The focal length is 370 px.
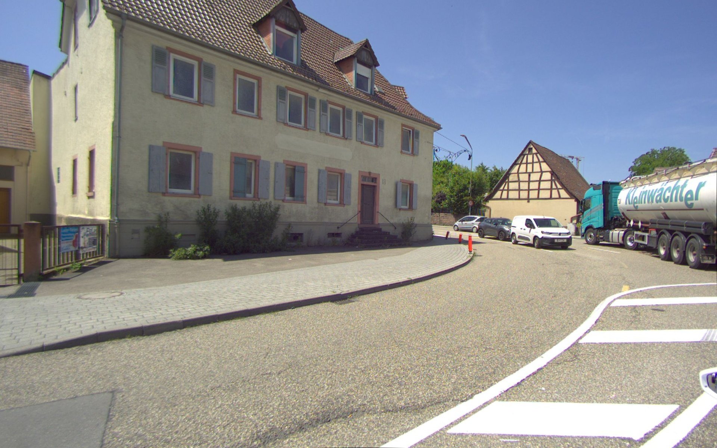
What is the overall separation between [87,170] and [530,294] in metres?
15.5

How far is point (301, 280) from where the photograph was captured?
8.20 metres

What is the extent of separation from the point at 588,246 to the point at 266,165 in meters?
17.4

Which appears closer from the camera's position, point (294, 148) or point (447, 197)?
point (294, 148)

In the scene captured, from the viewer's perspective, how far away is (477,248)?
18.7 m

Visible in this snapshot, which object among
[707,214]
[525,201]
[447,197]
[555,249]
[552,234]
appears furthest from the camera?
[447,197]

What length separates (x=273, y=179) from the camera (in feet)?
50.5

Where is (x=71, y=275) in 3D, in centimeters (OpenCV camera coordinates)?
(-656, 106, 833)

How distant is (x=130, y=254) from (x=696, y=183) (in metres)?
18.9

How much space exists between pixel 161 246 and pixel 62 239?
10.6 ft

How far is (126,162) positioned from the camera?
11.6 metres

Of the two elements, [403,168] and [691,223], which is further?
[403,168]

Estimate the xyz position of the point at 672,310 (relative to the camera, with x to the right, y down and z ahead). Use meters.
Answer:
(5.55, 1.43, 6.56)

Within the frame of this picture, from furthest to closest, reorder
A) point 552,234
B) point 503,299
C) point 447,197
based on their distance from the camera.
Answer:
point 447,197 → point 552,234 → point 503,299

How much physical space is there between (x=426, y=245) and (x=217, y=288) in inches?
504

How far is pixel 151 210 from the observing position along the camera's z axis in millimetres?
12225

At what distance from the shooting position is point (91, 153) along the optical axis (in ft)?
45.3

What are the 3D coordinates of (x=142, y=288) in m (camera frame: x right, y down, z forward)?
(-4.30, 1.16, 7.22)

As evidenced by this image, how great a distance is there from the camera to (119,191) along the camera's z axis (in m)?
11.6

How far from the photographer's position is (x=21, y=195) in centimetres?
2008

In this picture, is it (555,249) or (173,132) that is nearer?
(173,132)

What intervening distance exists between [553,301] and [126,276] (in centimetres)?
913

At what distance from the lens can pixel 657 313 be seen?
20.3 ft
